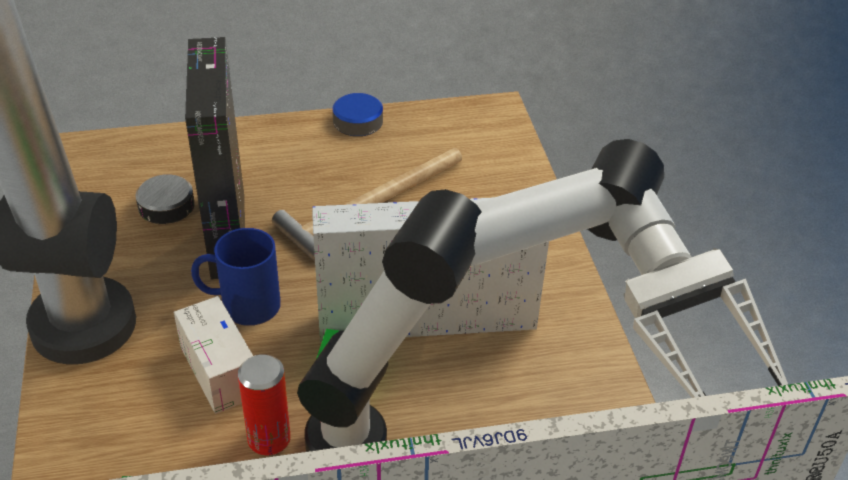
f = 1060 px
Looking through the camera, point (611, 379) is about 1.40 metres away.
Looking through the camera, the mug at (244, 285) is about 1.40 metres away.
Between point (727, 40) and point (290, 364), the more distant from the lens is point (727, 40).
From the lens, the box at (213, 350) is about 1.33 metres away.
By my estimate, the can at (264, 404) is 1.22 metres from the camera.
In camera coordinates, point (383, 403) has a depth of 1.36 metres.
The camera's distance to point (310, 477) comes out to 0.81 metres.
The distance from the camera to point (479, 277) minus the distance to point (35, 73) comes out to 0.25 metres.
